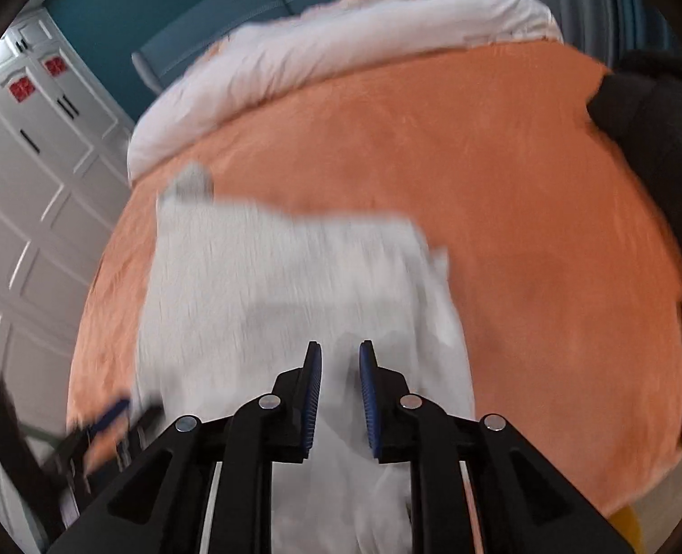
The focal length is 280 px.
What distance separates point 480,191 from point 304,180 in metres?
0.259

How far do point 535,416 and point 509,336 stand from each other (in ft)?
0.246

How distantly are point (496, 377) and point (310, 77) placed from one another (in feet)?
2.635

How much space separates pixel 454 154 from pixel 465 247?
156mm

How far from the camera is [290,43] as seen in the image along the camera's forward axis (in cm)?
56.2

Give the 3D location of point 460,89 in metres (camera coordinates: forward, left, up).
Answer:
(0.411, -0.234, 0.364)

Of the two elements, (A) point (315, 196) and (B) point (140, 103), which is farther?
(B) point (140, 103)

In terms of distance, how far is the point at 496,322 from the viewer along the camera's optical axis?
212 mm

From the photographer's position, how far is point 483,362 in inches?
7.90

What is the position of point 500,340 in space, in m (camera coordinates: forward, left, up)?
(0.203, -0.135, -0.054)

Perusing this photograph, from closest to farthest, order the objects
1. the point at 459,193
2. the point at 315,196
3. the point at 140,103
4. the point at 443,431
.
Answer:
1. the point at 443,431
2. the point at 459,193
3. the point at 315,196
4. the point at 140,103

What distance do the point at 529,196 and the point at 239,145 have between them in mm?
620

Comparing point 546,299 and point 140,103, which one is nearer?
point 546,299

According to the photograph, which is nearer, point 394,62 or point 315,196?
point 315,196

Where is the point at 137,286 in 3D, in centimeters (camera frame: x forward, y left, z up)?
(46.5, 42.3, -1.8)

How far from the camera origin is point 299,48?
563 mm

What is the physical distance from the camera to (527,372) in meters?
0.180

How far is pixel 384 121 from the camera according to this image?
42.5cm

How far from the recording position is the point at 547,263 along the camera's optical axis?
21.4cm

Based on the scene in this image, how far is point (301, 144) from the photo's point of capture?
0.476 m

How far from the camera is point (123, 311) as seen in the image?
44.5cm

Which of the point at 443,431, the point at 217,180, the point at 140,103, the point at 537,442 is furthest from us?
the point at 140,103

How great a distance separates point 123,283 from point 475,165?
0.721 m
